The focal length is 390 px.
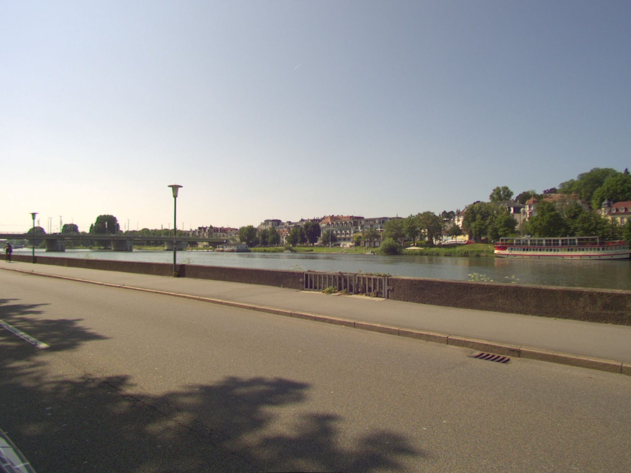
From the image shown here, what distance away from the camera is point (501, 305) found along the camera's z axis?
340 inches

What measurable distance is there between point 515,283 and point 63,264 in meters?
27.9

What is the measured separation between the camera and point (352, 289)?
11.4 meters

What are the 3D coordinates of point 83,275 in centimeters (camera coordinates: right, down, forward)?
(-1173, 191, 1951)

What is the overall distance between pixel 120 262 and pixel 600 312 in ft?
68.3

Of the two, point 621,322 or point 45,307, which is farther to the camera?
point 45,307

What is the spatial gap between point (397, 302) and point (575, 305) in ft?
12.1

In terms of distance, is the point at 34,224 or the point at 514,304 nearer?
the point at 514,304

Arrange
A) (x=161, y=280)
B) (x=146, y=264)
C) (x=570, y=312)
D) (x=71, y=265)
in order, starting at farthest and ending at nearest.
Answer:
(x=71, y=265)
(x=146, y=264)
(x=161, y=280)
(x=570, y=312)

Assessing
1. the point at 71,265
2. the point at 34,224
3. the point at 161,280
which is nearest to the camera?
the point at 161,280

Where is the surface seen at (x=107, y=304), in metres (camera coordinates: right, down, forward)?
(-5.46, 1.72, 10.11)

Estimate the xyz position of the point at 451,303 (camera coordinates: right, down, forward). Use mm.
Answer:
(3175, 1528, 9337)

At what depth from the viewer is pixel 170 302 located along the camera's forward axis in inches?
414

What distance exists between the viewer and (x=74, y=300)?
1057cm

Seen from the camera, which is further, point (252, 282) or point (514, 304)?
point (252, 282)

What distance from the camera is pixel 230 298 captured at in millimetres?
10812

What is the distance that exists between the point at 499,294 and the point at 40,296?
12.7 metres

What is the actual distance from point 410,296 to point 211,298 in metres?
5.30

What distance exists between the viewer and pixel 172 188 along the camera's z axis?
55.7 ft

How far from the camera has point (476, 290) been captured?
8968mm

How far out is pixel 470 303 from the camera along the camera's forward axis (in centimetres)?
907

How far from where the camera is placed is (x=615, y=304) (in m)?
7.36

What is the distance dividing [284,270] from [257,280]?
1098 millimetres
